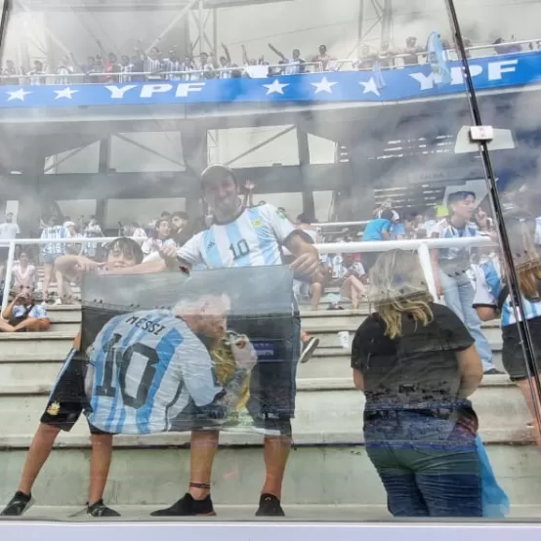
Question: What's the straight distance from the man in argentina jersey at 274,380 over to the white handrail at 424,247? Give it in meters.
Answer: 1.03 m

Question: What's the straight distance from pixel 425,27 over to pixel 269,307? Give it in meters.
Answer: 2.01 m

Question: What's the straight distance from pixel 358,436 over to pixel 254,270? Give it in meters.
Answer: 0.96 m

